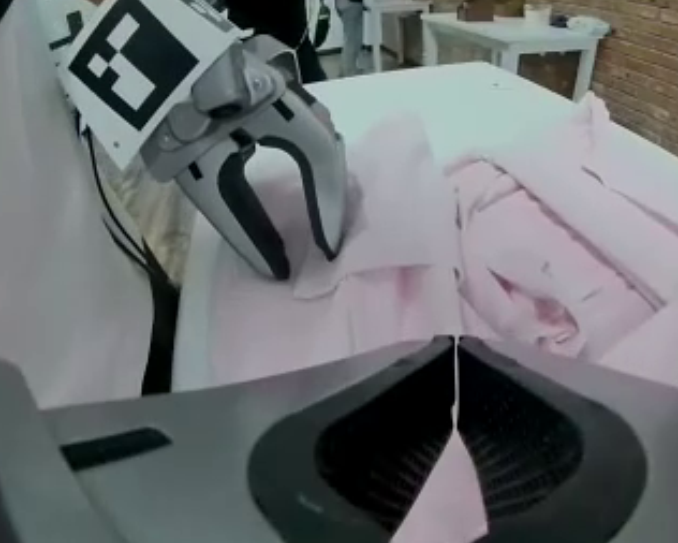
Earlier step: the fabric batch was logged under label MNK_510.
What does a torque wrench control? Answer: How tightly a fastener is turned
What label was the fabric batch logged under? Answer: MNK_510
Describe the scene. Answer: Two robotic grippers are working with pale pink fabric on a white table. The nearer gripper pinches a piece of the fabric, while the other, which carries a black and white square marker, reaches down to it from the left. Another white table stands in the background.
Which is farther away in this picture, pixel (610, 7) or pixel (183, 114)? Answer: That's pixel (610, 7).
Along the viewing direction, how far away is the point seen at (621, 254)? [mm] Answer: Roughly 198 mm from the viewpoint.
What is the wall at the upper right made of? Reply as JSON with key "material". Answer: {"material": "brick"}
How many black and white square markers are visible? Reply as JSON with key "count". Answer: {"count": 1}
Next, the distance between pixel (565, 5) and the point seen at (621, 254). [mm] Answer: That's roughly 1690 mm.
